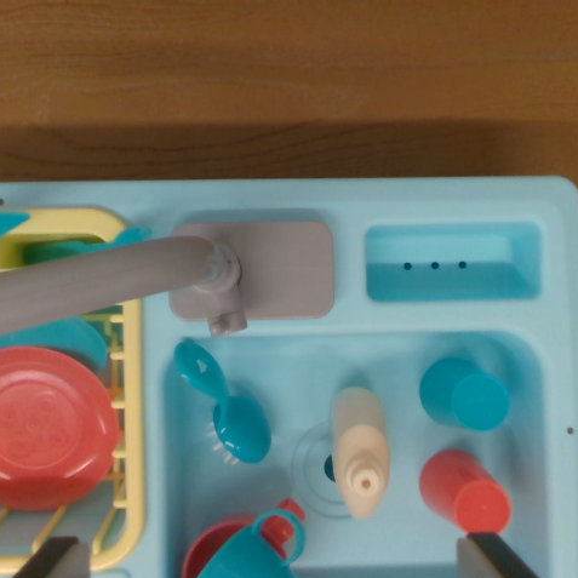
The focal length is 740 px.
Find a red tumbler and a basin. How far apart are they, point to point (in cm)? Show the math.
Red tumbler: at (467, 491), depth ≈ 39.3 cm
Basin: at (530, 352), depth ≈ 39.7 cm
Difference in the image plane ≈ 8.1 cm
Depth difference = 39.7 - 39.3 = 0.4 cm
Distance = √(difference in the image plane² + depth difference²) = √(8.1² + 0.4²) = 8.1 cm
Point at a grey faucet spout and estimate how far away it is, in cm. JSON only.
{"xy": [41, 296], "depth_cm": 20.6}
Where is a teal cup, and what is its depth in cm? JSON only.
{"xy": [268, 550], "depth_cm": 38.4}
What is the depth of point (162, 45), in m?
0.48
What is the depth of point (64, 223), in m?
0.38
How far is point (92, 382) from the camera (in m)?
0.41
